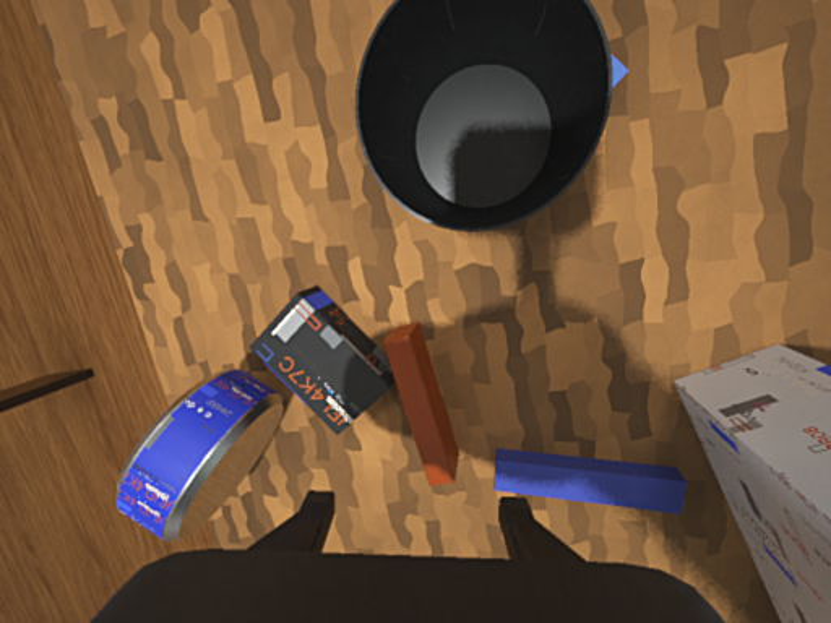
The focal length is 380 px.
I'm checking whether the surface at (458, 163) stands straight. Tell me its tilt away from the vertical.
90 degrees.
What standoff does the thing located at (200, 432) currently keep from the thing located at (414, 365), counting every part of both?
6.9 cm.
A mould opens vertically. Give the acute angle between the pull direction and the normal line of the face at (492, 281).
0 degrees.
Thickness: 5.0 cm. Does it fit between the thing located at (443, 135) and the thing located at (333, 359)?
Yes.
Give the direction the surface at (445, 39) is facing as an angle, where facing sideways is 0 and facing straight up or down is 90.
11 degrees.
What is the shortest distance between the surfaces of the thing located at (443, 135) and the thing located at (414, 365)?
5.8 cm.
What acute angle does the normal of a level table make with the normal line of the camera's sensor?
17 degrees.
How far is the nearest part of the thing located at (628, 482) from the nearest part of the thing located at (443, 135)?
12.9 cm.
